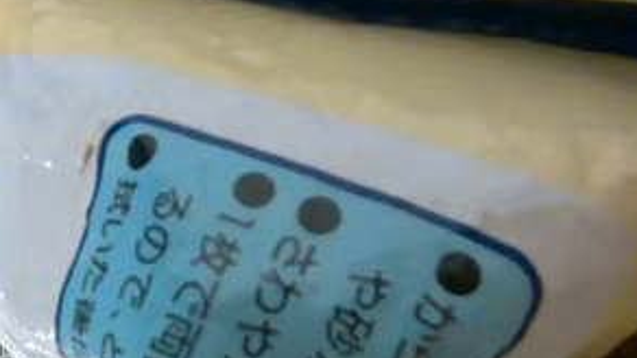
Q: does pixel (20, 147) exceed 3.2 centimetres in distance from the camera
A: Yes
Q: Distance from pixel (199, 210) to pixel (271, 311)?
A: About 1.1 centimetres
Q: how far away is pixel (273, 132) from pixel (20, 147)
A: About 3.1 centimetres
Q: Say the depth of pixel (234, 132).
A: About 6.6 centimetres
Q: What's the depth of pixel (199, 210) in this frame?
A: About 6.5 centimetres
